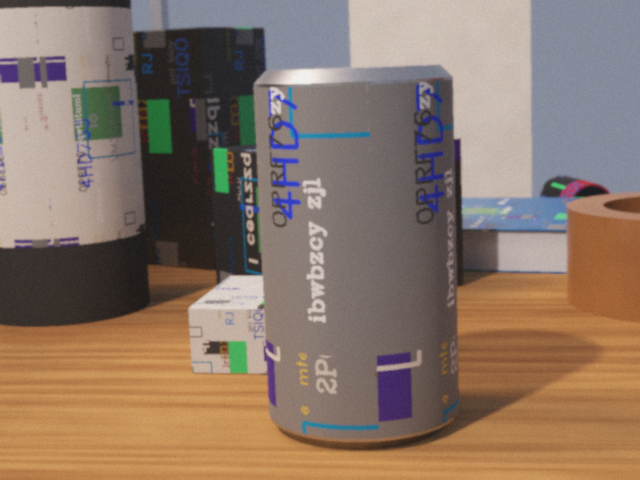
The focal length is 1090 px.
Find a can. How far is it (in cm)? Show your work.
Location: (358, 253)
Opposite edges: (352, 67), (367, 448)
Apparent size = √((367 − 352)² + (448 − 67)²) = 381 px
True size ≈ 12.1 cm
Depth = focal length × true size ÷ apparent size = 1090 × 12.1 ÷ 381 = 34.6 cm
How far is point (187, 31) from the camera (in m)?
0.656
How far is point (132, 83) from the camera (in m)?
0.562
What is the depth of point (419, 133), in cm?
34.0
